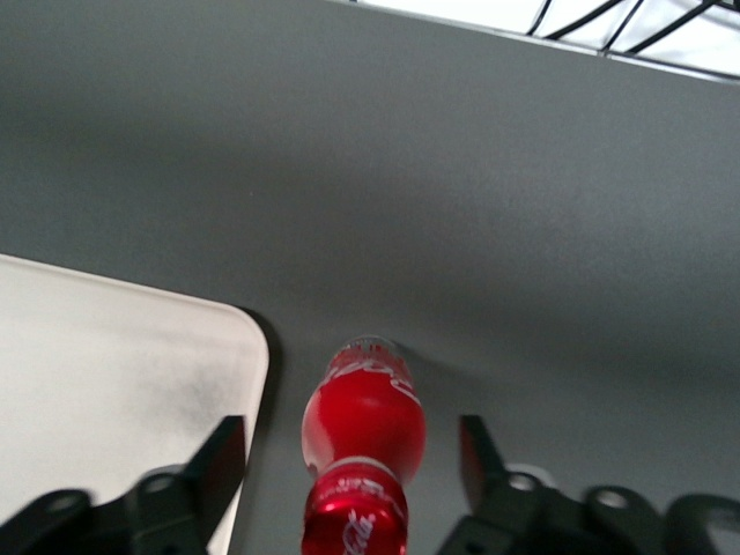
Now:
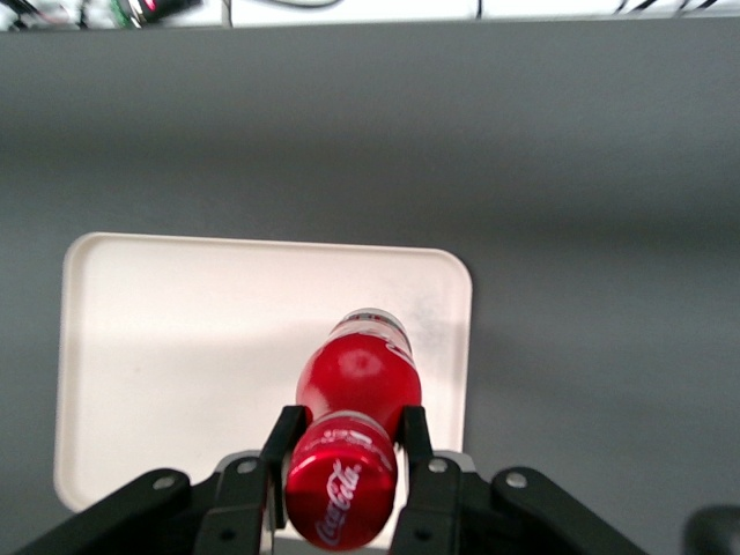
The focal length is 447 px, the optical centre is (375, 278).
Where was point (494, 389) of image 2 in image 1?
[284, 501]
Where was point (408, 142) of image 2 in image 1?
[224, 150]
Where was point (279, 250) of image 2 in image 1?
[16, 266]
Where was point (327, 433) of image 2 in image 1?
moved
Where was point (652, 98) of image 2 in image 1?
[551, 154]
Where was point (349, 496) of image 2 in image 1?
moved
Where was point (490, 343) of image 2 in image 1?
[289, 441]
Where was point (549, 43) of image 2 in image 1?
[435, 54]
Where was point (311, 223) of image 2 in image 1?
[69, 237]
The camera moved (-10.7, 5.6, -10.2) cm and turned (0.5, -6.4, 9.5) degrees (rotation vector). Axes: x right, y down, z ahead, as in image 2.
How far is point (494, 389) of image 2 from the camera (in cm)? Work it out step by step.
In image 1: (284, 501)
Lens distortion: small
Without the rotation = (284, 501) rotated by (-0.5, 6.4, -9.5) degrees = (372, 511)
Parallax in x = 372 − 494 = -122 px
Pixels from centre = 372 − 375 = -3 px
Depth = (focal length × move right − pixels from centre × move ahead) ÷ parallax = (447 × (-10.7) − (-3) × (-10.2)) ÷ (-122) = (-4782.9 − 30.6) ÷ (-122) = -4813.5 ÷ (-122) = 39.5 cm
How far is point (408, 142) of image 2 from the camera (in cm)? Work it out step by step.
In image 1: (224, 150)
Lens distortion: small
Without the rotation = (224, 150) rotated by (-0.5, 6.4, -9.5) degrees = (260, 180)
Parallax in x = 260 − 408 = -148 px
Pixels from centre = 260 − 375 = -115 px
Depth = (focal length × move right − pixels from centre × move ahead) ÷ parallax = (447 × (-10.7) − (-115) × (-10.2)) ÷ (-148) = (-4782.9 − 1173) ÷ (-148) = -5955.9 ÷ (-148) = 40.2 cm
